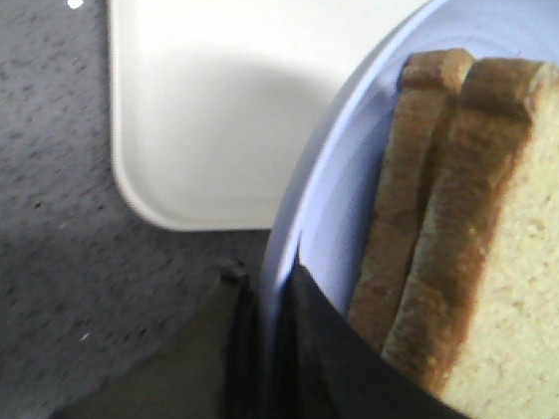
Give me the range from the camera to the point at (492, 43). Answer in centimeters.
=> The camera is 18.1 cm from the point at (492, 43).
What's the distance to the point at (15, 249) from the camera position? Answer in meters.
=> I'd estimate 0.193 m.
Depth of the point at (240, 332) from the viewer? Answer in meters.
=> 0.095 m, roughly.
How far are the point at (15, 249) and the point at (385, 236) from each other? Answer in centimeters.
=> It's about 14.3 cm.
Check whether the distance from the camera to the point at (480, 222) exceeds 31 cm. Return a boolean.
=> False
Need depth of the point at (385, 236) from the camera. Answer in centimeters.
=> Roughly 15.4 cm from the viewpoint.
